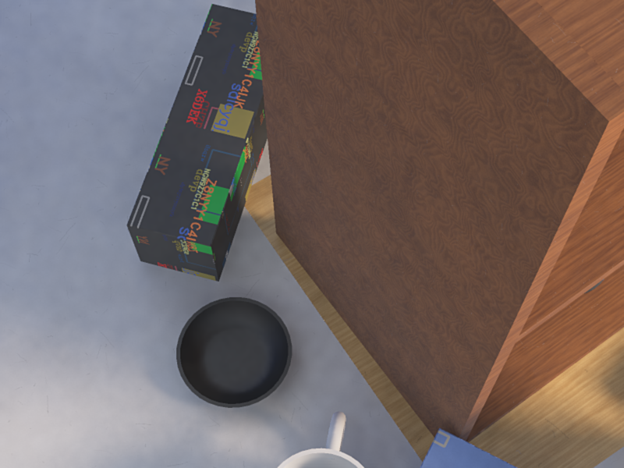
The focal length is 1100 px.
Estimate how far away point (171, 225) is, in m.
0.84
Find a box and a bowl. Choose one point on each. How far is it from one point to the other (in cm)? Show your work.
Box: at (205, 152), depth ≈ 86.3 cm
Bowl: at (234, 352), depth ≈ 86.7 cm
Offset across the image ≈ 15.9 cm
Depth offset = 86.7 − 86.3 = 0.4 cm
Distance = √(offset across the image² + depth offset²) = √(15.9² + 0.4²) = 15.9 cm
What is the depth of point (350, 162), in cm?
63.9
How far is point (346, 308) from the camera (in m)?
0.85
